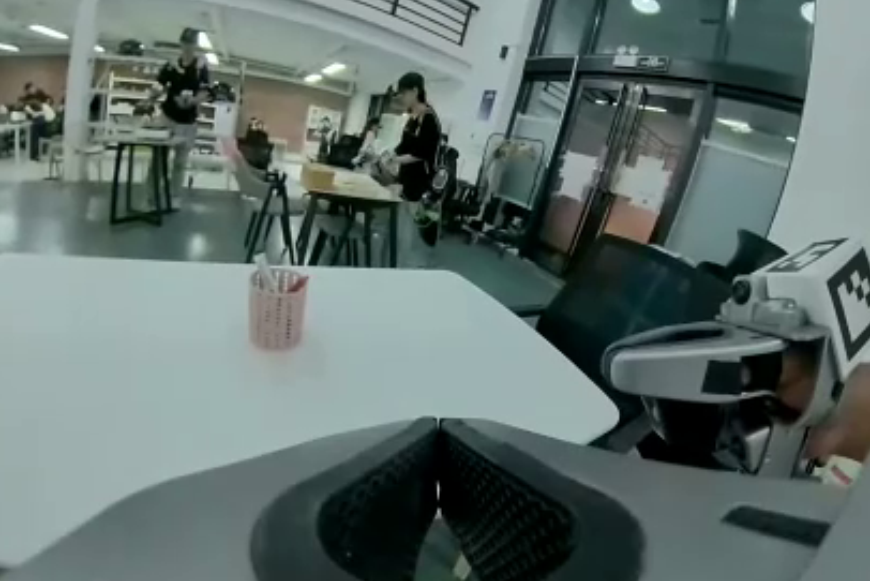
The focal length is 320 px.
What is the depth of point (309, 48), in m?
4.354
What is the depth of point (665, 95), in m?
2.757
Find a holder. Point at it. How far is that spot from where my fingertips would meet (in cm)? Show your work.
Where the fingertips would meet: pixel (455, 408), depth ≈ 11.0 cm
Holder: pixel (279, 309), depth ≈ 42.6 cm
Ahead = object depth - fingertip depth = 42.6 - 11.0 = 31.6 cm
Right of the fingertips ≈ -22.4 cm
Down from the fingertips ≈ 1.7 cm
Distance = √(ahead² + right² + down²) = √(31.6² + (-22.4)² + 1.7²) = 38.8 cm
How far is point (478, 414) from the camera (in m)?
0.432
